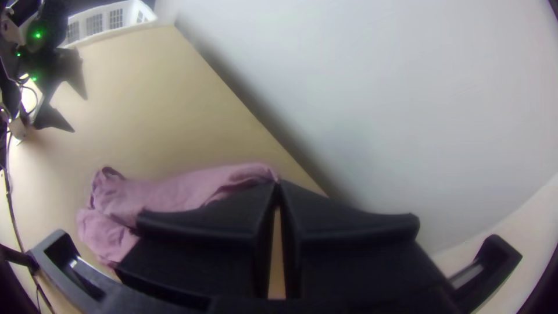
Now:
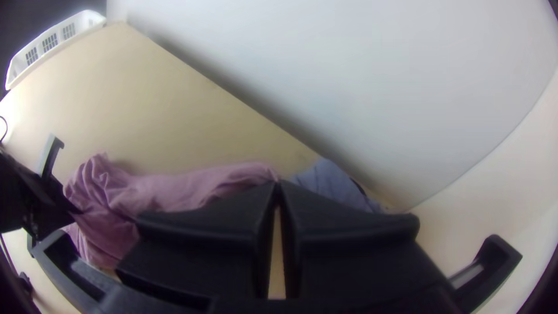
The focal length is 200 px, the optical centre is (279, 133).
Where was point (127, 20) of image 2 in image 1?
[175, 23]
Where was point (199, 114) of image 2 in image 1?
[241, 152]
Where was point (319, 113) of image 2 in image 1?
[345, 165]
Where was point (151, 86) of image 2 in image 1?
[199, 111]
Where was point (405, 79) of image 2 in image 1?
[429, 153]
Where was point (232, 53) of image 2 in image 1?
[278, 90]
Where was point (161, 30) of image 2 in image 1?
[210, 43]
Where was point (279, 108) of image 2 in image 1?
[310, 151]
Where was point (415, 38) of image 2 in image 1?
[447, 119]
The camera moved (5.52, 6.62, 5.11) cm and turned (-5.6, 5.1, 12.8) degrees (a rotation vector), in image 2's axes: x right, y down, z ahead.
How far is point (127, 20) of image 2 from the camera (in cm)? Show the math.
Same point in image 1: (175, 23)
Lens distortion: too large to triangulate
Depth by eye ≈ 82.7 cm
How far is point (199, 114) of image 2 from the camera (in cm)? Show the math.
Same point in image 1: (241, 152)
Lens distortion: too large to triangulate
Depth by eye ≈ 43.0 cm
